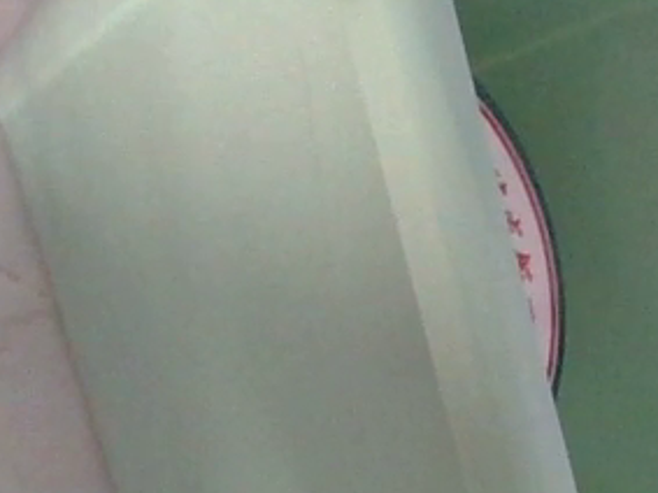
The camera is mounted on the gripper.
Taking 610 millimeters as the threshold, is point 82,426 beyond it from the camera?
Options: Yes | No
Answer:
No
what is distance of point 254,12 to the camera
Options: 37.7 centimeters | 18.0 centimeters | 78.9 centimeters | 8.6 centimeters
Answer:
18.0 centimeters
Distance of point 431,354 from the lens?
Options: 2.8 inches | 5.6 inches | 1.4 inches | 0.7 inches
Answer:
5.6 inches
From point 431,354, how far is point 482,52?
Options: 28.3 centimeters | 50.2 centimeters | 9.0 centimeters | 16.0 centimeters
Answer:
28.3 centimeters
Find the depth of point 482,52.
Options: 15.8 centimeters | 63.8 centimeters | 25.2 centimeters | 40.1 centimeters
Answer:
40.1 centimeters
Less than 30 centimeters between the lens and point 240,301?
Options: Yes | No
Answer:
Yes
